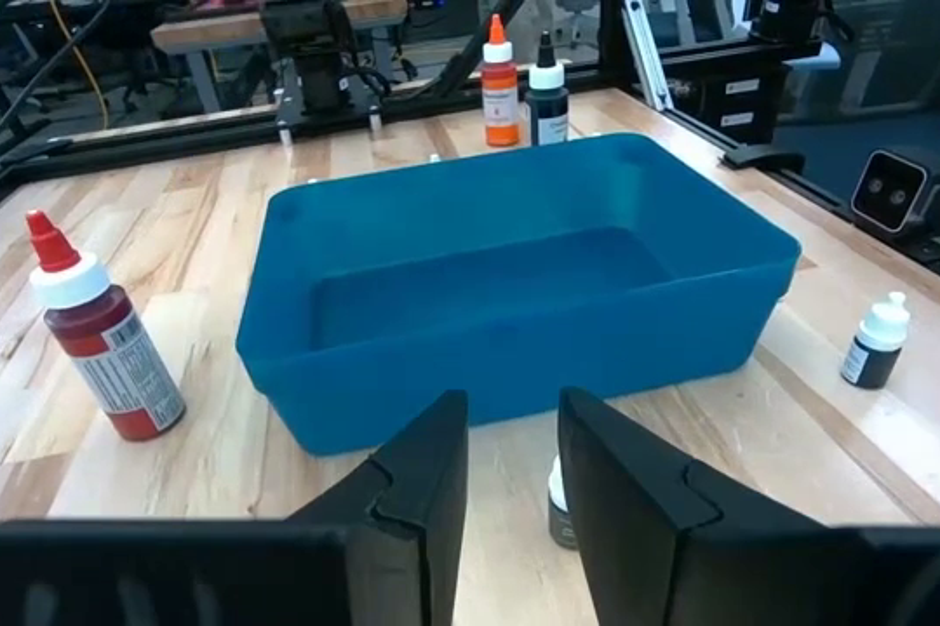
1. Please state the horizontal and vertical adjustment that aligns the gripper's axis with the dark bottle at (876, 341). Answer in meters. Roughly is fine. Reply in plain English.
The sideways and vertical offset from the gripper's axis to the dark bottle at (876, 341) is 0.18m right and 0.04m down.
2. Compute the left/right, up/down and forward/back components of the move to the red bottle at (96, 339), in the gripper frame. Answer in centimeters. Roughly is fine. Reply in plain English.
In the end effector's frame, the offset from the fingertips to the red bottle at (96, 339) is 18cm left, 4cm down and 14cm forward.
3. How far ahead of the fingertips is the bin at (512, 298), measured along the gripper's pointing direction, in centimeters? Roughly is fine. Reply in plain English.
The bin at (512, 298) lies ahead of the gripper tips, along the gripper axis, by 25cm.
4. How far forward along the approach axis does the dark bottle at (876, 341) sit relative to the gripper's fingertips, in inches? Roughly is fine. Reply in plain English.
Along the tool axis, the dark bottle at (876, 341) sits beyond the tool tip by 6in.
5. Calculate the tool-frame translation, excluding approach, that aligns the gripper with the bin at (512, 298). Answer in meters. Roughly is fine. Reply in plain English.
The alignment correction needed for the bin at (512, 298) in the tool frame is 0.02m right and 0.06m down.
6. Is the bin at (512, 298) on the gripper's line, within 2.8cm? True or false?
false
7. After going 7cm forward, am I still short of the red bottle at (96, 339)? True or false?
true
